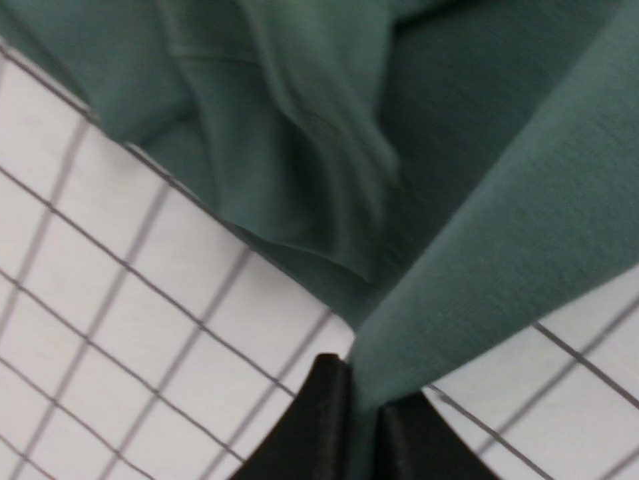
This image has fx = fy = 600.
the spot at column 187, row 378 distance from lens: 27.5 centimeters.
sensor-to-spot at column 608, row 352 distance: 21.4 centimeters.
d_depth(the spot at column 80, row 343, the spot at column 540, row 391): 6.0 centimeters.
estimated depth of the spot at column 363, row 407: 9.7 centimeters.
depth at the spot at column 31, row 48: 23.3 centimeters.
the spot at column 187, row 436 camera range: 28.7 centimeters.
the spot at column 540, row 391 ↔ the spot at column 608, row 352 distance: 3.0 centimeters.
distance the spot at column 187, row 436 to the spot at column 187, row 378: 3.2 centimeters.
